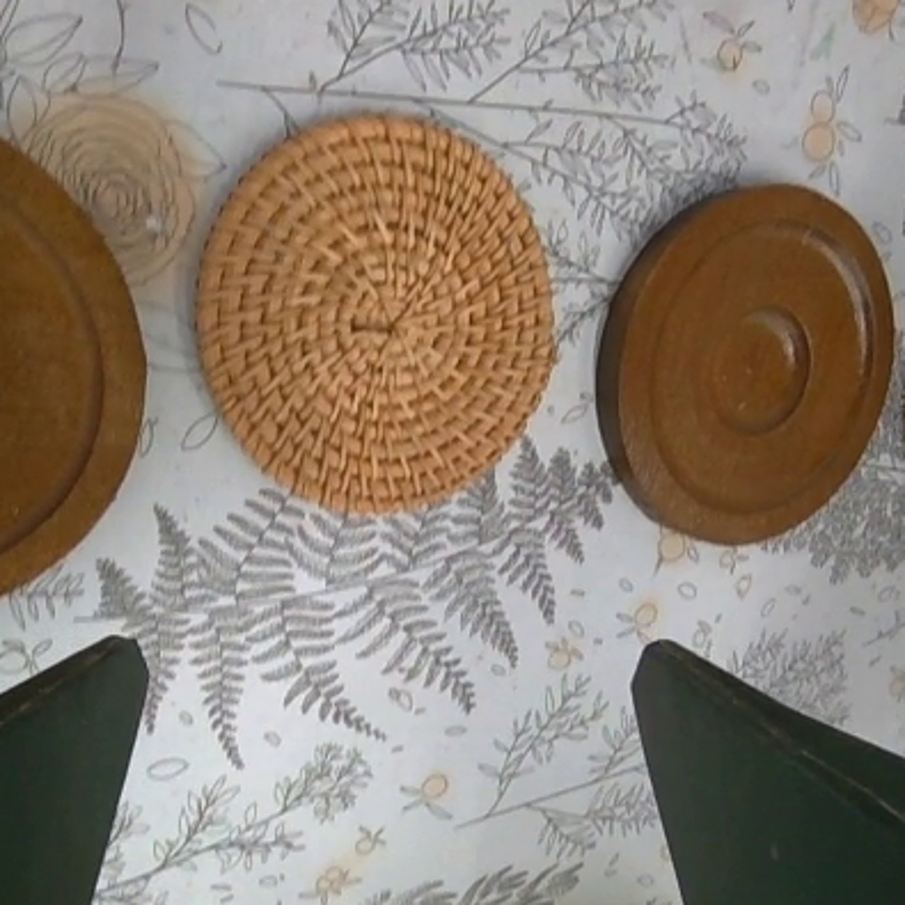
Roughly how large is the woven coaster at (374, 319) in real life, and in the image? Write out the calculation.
True size ~ 9.7 cm
Opposite edges: (375, 117), (375, 512)
Size in pixels = 512 - 117 = 395 px
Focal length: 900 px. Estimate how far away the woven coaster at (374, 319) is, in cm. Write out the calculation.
Depth = focal length * true size / size in pixels = 900 * 9.7 / 395 = 22.1 cm
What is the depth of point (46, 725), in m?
0.110
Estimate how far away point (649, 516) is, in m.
0.280
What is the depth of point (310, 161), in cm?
20.8
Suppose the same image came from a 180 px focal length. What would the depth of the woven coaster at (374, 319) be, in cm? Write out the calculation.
Depth = focal length * true size / size in pixels = 180 * 9.7 / 395 = 4.4 cm
